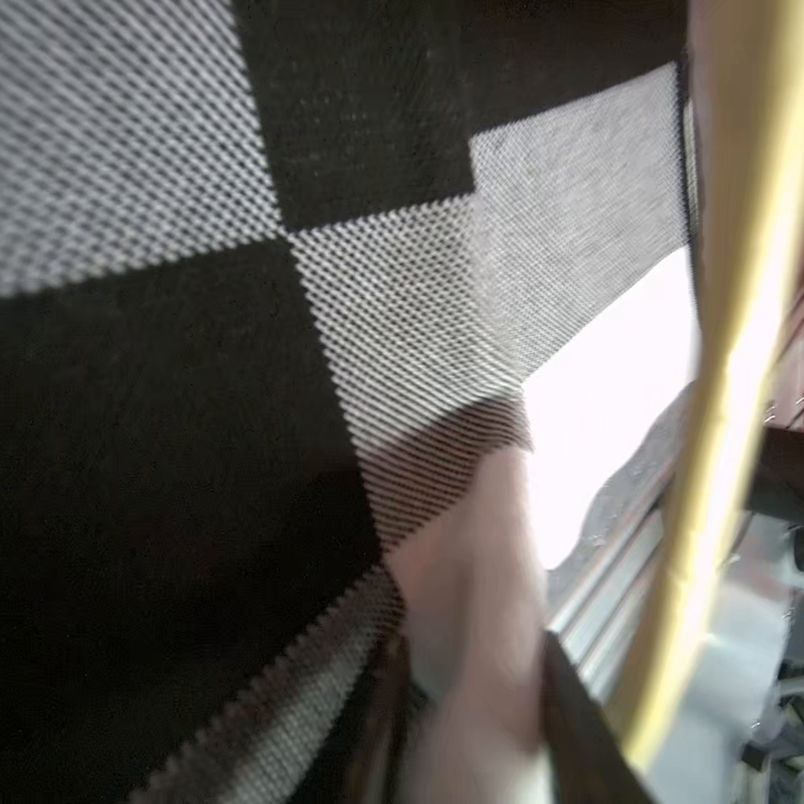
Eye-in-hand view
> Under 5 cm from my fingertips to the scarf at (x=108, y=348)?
nope
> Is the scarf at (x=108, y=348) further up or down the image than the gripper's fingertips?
up
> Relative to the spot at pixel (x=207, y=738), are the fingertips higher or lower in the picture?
higher
